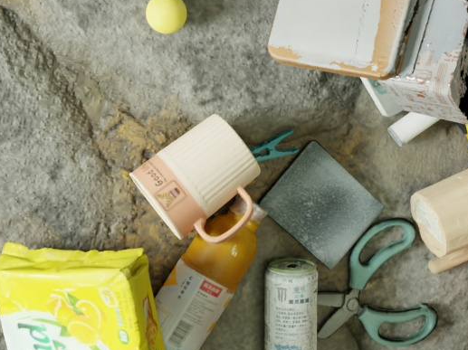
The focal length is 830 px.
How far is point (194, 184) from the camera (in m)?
0.791
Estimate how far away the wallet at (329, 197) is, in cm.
92.1
